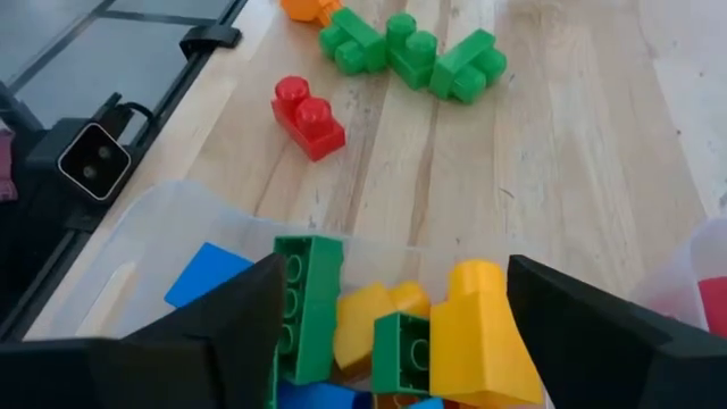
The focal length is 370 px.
(1) For an arm entering from the left edge of the camera's view, which of the long green brick located at column 352, row 43 or the blue brick located at column 216, row 265 is first in line?
Solution: the blue brick
(2) Suppose two grippers wait at opposite side edges of the image. Which one, right or left, has the shorter reach to the yellow brick located at column 483, row 374?
Solution: right
(3) Sorting detections by x ascending, would the blue brick located at column 216, row 265 come before or after an object sitting exactly at the image centre?
Solution: before
(4) Suppose the yellow brick located at column 483, row 374 got nudged directly away from the long green brick located at column 352, row 43. Would it move to the right or left in the image?
Solution: right
(5) Which of the blue brick located at column 216, row 265 or the long green brick located at column 352, row 43 has the larger y coordinate if y increases upward in the image?
Solution: the long green brick
(6) Using a camera frame where z increases straight out from the lens, is the z value of the long green brick located at column 352, row 43 larger than that of the blue brick located at column 216, row 265?
Solution: yes
